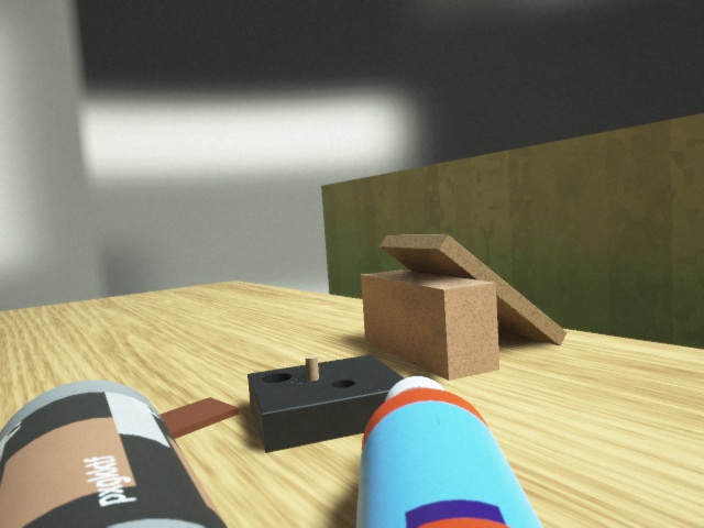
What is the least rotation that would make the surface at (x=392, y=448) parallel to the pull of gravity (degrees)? about 58 deg
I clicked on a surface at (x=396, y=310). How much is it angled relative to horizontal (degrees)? about 90 deg
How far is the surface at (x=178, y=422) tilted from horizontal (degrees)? about 1 deg
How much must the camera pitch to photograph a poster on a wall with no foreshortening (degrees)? about 5 deg
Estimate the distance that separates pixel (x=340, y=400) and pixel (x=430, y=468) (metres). about 0.134 m
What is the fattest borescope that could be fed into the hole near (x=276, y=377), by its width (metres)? about 0.018 m
